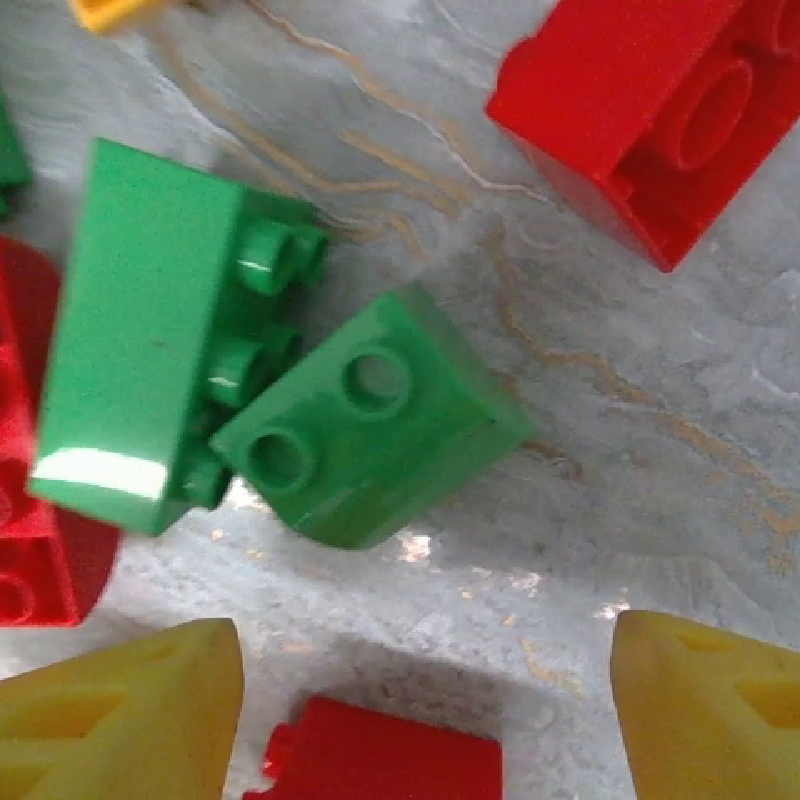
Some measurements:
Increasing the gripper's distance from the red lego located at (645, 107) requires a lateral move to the left.
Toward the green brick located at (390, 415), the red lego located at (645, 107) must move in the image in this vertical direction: down.
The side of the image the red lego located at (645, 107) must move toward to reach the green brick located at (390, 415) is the left.
